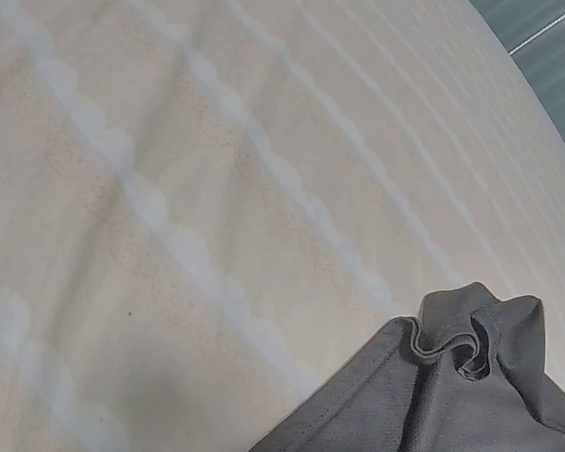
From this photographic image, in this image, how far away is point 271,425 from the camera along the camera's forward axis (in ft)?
0.44

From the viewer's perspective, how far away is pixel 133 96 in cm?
17.9

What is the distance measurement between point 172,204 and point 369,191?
0.13 m

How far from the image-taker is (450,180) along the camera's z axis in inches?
11.89

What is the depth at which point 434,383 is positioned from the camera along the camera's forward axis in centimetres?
16.6

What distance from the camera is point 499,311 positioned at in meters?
0.21

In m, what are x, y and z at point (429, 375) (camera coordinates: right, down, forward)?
(0.082, 0.083, 0.171)

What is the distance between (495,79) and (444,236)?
0.56 metres

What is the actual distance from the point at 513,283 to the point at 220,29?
1.087ft

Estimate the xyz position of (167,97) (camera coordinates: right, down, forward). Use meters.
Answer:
(-0.062, -0.070, 0.188)

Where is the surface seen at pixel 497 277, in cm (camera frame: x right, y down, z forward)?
(19.6, 3.9, 27.6)

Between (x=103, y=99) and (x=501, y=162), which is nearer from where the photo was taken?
(x=103, y=99)

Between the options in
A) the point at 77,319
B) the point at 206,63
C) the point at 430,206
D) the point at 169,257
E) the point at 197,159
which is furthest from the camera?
the point at 430,206

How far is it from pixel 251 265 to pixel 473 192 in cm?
26.0

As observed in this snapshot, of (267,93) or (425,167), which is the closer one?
(267,93)

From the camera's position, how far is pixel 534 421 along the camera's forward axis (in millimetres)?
210

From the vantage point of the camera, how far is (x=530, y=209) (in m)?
0.41

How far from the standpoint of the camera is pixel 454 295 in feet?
0.67

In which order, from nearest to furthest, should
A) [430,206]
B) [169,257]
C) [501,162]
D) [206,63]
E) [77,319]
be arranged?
1. [77,319]
2. [169,257]
3. [206,63]
4. [430,206]
5. [501,162]

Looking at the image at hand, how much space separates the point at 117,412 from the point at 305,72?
244 millimetres

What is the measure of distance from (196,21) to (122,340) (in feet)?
0.67

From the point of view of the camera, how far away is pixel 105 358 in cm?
12.1

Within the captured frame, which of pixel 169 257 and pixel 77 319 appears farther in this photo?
pixel 169 257
